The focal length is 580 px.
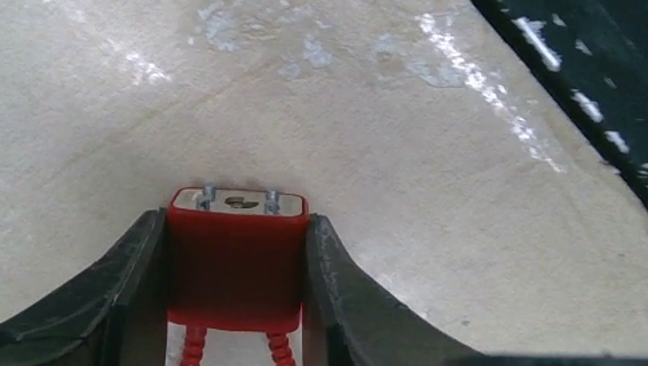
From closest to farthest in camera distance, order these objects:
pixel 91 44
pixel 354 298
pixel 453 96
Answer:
pixel 354 298 < pixel 91 44 < pixel 453 96

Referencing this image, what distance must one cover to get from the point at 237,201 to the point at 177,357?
0.048m

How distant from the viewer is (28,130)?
0.138 metres

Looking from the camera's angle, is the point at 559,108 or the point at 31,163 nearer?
the point at 31,163

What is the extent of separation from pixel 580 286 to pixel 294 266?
0.301 feet

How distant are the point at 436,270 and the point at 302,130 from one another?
0.056 m

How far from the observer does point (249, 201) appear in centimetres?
14.5

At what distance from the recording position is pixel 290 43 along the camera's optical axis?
0.478 feet

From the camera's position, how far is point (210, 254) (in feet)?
0.442

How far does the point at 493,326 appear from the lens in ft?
0.575

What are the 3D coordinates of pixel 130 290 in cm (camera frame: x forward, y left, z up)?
(9.3, 3.2, -1.8)

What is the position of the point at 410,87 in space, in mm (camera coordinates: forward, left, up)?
(154, -23, 26)

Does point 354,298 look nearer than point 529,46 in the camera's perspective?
Yes

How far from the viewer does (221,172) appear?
0.492 feet

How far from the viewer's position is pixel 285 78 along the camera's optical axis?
0.484 feet

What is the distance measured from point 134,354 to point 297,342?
73 mm

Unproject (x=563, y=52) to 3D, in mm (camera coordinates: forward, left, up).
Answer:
(157, -64, 35)

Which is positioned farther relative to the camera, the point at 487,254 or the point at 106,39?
the point at 487,254

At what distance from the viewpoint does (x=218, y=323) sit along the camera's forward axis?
0.139 m

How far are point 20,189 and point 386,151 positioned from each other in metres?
0.096

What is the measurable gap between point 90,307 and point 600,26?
0.471ft

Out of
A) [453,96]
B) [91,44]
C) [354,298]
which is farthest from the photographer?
[453,96]

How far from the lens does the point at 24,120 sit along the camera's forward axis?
13.7cm
